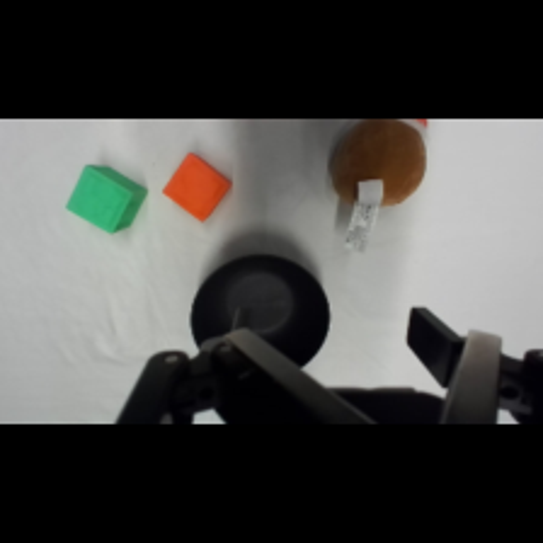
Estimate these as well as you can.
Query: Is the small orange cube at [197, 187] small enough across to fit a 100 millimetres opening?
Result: yes
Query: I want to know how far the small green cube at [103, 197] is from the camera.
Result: I'd say 32.8 centimetres.
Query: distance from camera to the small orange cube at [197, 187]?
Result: Roughly 33.0 centimetres.
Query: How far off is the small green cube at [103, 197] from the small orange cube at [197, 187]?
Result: My estimate is 10.6 centimetres.
